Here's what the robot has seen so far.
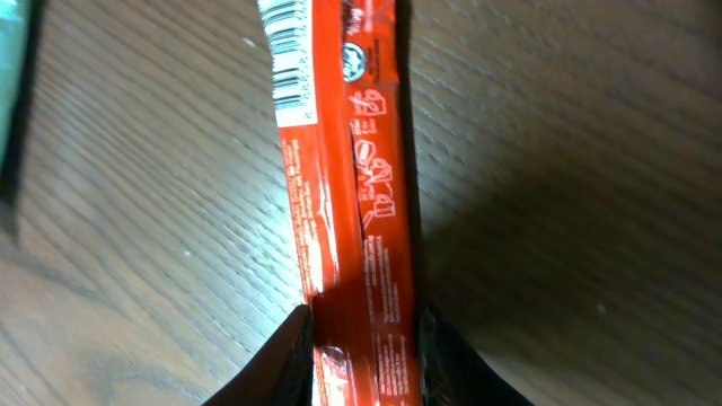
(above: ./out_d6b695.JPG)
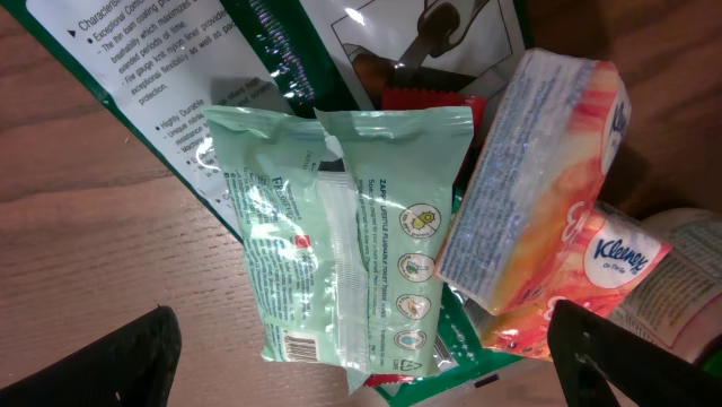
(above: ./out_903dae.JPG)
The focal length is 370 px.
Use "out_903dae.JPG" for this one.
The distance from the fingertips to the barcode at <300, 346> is 2.9 inches.
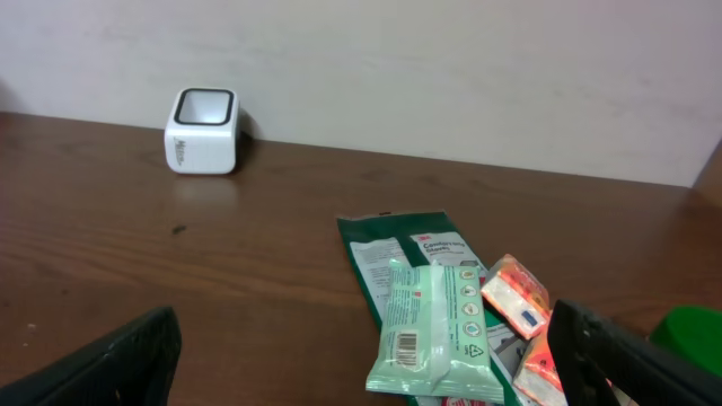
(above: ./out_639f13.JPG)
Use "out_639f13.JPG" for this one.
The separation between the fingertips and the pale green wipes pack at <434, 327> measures 7.3 inches.
